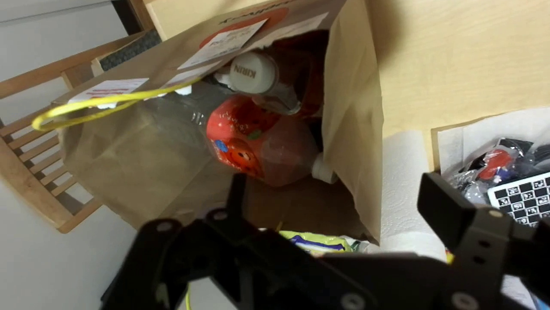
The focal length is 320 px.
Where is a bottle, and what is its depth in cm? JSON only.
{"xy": [262, 140], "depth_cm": 31.4}
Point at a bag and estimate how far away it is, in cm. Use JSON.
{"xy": [151, 182], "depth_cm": 44.3}
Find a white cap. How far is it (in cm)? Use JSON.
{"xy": [256, 81], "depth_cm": 26.9}
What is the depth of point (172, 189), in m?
0.463
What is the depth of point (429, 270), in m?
0.092
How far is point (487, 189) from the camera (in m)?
0.588
